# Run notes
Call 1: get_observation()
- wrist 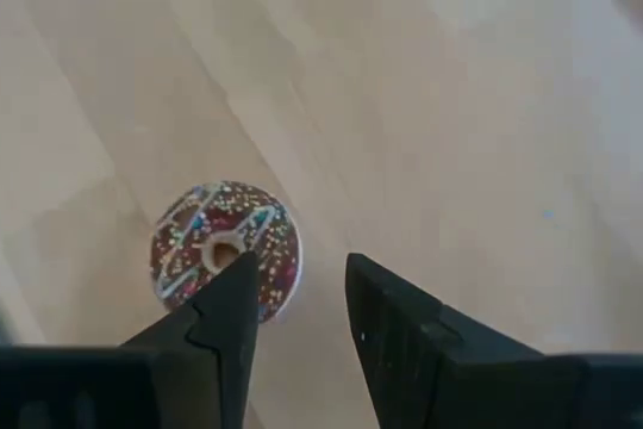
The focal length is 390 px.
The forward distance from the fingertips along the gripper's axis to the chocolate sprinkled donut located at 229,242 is 15mm.
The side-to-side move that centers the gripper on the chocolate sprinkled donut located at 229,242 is 23mm left.
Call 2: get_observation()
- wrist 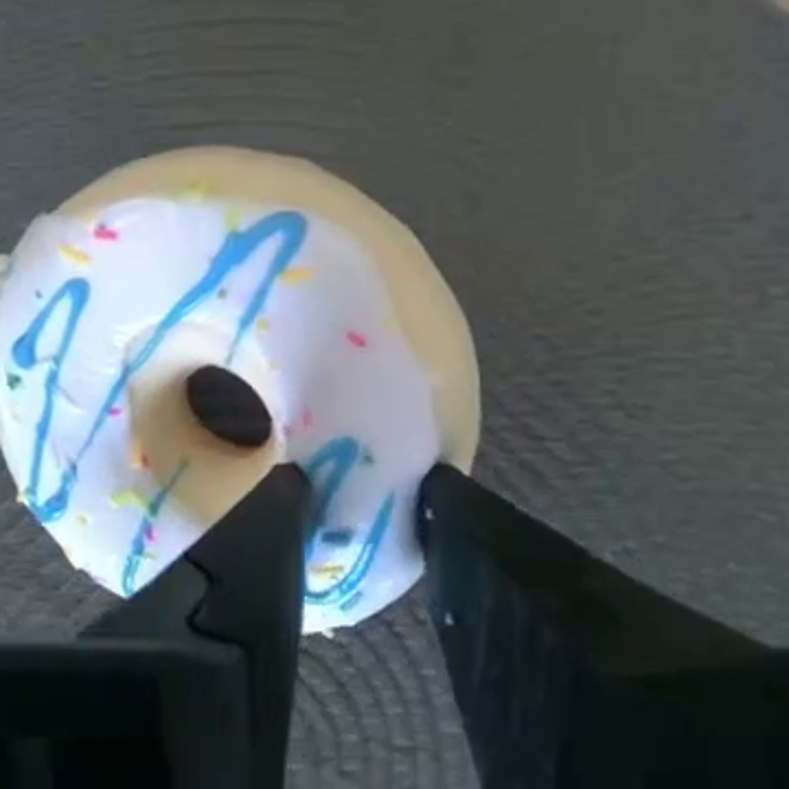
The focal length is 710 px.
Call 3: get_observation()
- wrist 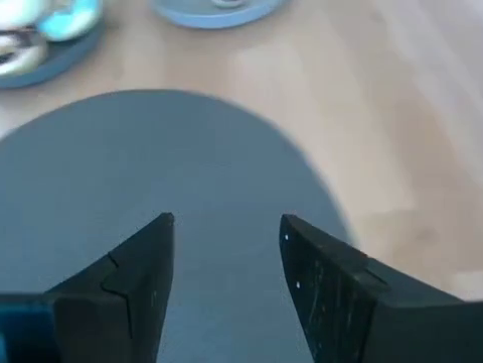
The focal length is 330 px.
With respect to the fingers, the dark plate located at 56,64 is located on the left.
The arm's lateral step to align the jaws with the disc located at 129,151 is 75mm left.
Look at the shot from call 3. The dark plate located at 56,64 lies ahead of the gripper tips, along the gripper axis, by 280mm.
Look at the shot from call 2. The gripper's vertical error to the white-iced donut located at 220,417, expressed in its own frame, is 9mm up.
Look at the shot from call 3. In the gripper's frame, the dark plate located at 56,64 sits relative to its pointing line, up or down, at 52mm up.
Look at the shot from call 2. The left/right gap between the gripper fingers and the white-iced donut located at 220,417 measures 23mm left.
